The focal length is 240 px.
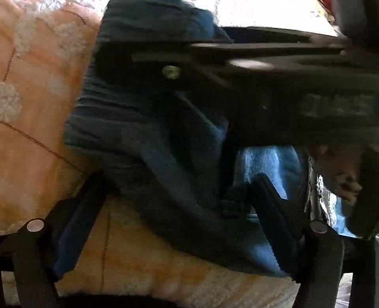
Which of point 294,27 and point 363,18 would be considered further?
point 294,27

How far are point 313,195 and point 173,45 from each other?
0.164 m

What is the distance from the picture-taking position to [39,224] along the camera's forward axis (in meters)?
0.073

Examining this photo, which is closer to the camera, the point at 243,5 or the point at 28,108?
the point at 28,108

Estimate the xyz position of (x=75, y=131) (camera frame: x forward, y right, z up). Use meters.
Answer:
(0.076, -0.039, 0.007)

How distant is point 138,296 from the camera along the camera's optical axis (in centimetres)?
12.5

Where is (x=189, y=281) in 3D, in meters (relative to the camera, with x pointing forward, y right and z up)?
(0.141, 0.001, -0.083)

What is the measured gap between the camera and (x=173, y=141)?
90 millimetres

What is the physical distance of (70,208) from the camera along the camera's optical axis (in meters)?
0.085

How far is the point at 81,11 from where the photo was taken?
0.117 metres

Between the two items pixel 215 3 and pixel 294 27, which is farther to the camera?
pixel 294 27

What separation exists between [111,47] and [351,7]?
11.0cm

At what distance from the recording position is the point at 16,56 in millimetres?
91

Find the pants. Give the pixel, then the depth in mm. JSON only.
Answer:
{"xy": [162, 142], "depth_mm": 86}

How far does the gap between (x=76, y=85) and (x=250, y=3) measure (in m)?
0.286

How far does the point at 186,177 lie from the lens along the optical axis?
0.092 metres

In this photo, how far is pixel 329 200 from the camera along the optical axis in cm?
18.2

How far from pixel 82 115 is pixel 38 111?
0.040 metres
